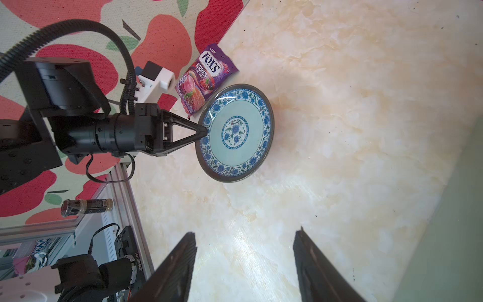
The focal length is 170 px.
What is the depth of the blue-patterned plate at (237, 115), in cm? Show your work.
Real size ≈ 15.6 cm
Edges: (227, 181), (242, 84)
Apparent size = √((242 - 227)² + (181 - 84)²) = 98 px
Distance = focal length × real size / apparent size = 170 × 15.6 / 98 = 27.1 cm
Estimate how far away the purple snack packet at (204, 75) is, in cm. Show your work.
Real size ≈ 15.4 cm
Edges: (181, 99), (225, 55)
Apparent size = √((225 - 181)² + (99 - 55)²) = 62 px
Distance = focal length × real size / apparent size = 170 × 15.4 / 62 = 42.2 cm
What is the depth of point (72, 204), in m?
0.446
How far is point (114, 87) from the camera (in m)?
0.438
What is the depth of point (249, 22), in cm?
42.0
